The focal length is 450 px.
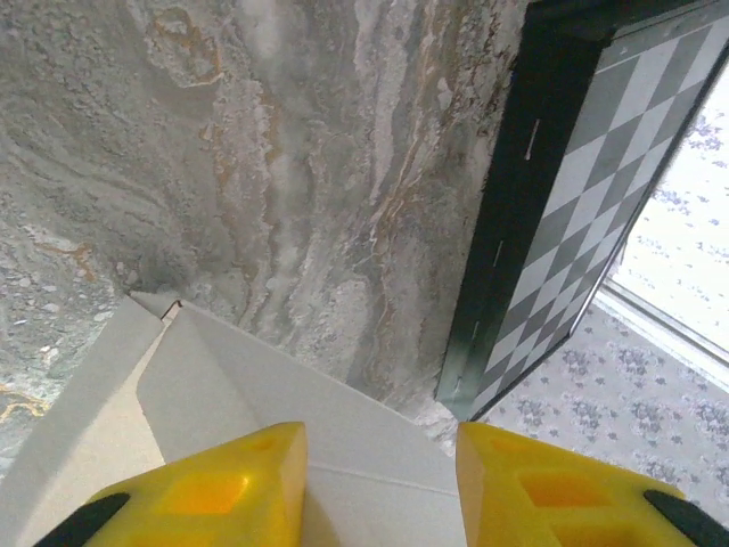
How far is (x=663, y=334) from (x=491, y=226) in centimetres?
60.3

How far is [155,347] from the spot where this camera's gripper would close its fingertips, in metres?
0.072

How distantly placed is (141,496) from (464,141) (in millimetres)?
209

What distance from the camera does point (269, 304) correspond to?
0.203 metres

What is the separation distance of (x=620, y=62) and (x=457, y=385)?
0.928ft

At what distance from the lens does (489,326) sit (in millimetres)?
324

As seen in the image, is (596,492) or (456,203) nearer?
(596,492)

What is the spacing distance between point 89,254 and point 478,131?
18.5cm

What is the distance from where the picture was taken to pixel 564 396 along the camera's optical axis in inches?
29.56

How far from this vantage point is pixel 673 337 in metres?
0.703

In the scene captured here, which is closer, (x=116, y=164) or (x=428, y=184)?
(x=116, y=164)

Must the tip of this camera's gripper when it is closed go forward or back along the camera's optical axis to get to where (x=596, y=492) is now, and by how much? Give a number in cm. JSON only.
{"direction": "back", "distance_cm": 3.2}

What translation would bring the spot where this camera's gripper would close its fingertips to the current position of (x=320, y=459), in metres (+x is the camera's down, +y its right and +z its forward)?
(0.005, -0.012, 0.004)

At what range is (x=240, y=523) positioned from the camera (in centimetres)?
5.5

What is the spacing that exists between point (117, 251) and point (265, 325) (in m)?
0.083

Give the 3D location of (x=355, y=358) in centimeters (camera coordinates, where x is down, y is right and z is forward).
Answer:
(5.4, -0.9, 28.9)

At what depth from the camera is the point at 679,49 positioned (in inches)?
9.20

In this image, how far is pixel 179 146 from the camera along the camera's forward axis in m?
0.134

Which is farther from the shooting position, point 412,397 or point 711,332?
point 711,332

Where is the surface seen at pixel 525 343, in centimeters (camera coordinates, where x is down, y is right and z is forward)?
(6.0, 13.6, 38.9)

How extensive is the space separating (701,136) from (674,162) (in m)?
0.049

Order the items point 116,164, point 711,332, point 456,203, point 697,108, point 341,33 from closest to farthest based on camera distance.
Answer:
point 116,164, point 341,33, point 456,203, point 697,108, point 711,332

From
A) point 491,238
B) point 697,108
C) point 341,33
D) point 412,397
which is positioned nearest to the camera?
point 341,33

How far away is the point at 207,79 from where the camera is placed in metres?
0.128

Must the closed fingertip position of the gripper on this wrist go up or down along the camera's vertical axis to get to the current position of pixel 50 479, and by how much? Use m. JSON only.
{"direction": "down", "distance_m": 0.024}

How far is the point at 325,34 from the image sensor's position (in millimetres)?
144

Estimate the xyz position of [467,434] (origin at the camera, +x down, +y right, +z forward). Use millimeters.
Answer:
(29, 17, 79)
